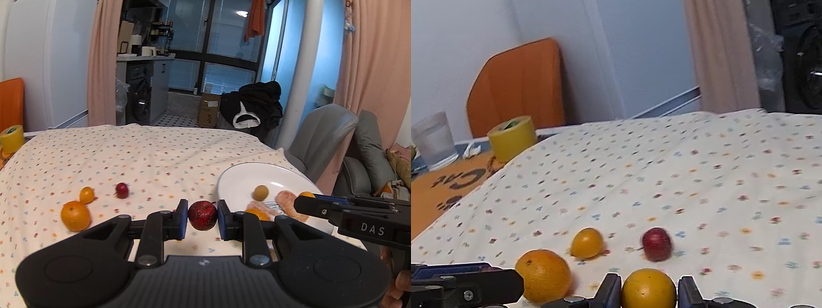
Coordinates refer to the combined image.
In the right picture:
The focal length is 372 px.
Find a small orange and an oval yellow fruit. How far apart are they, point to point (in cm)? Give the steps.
Small orange: pixel (648, 296), depth ≈ 12.9 cm
Oval yellow fruit: pixel (587, 242), depth ≈ 29.6 cm
Offset across the image ≈ 5.1 cm
Depth offset = 29.6 − 12.9 = 16.7 cm
Distance = √(offset across the image² + depth offset²) = √(5.1² + 16.7²) = 17.5 cm
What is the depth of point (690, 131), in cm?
49.1
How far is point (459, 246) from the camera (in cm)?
34.5
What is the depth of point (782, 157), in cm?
37.6
